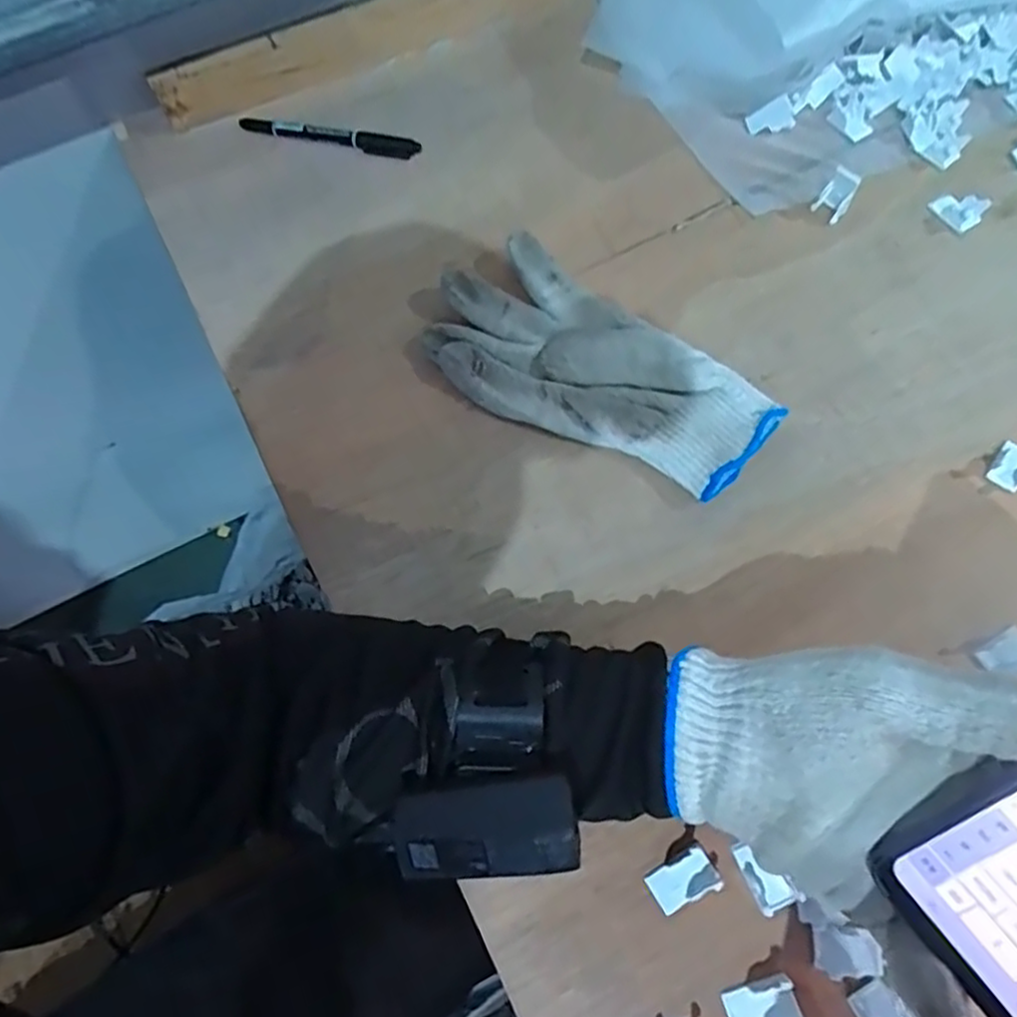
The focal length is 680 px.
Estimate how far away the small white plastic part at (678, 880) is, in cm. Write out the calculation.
Opposite edges: (655, 901), (714, 866)
True size: about 3.1 cm
Apparent size = sqrt((714 - 655)^2 + (901 - 866)^2) = 69 px
Distance from the camera = focal length * true size / apparent size = 680 * 3.1 / 69 = 30.6 cm
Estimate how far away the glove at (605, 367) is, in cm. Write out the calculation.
Opposite edges: (443, 278), (738, 477)
True size: about 21.6 cm
Apparent size = sqrt((738 - 443)^2 + (477 - 278)^2) = 356 px
Distance from the camera = focal length * true size / apparent size = 680 * 21.6 / 356 = 41.3 cm
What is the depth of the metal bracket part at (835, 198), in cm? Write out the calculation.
Opposite edges: (860, 178), (829, 223)
True size: about 3.7 cm
Apparent size = sqrt((860 - 829)^2 + (223 - 178)^2) = 55 px
Distance from the camera = focal length * true size / apparent size = 680 * 3.7 / 55 = 45.7 cm
